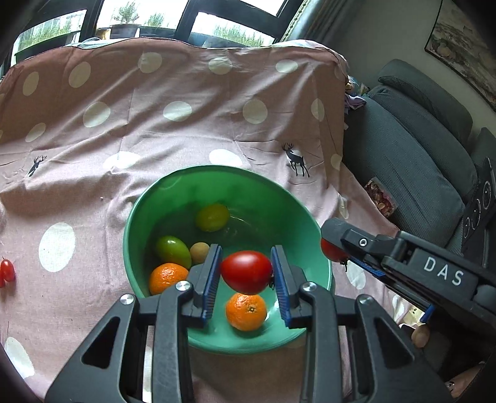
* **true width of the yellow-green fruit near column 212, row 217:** 4.5 cm
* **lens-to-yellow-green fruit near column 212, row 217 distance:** 23.3 cm
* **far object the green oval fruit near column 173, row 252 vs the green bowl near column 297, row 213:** the green bowl
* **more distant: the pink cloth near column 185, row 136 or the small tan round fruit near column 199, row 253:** the pink cloth
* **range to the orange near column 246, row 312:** 15.9 cm
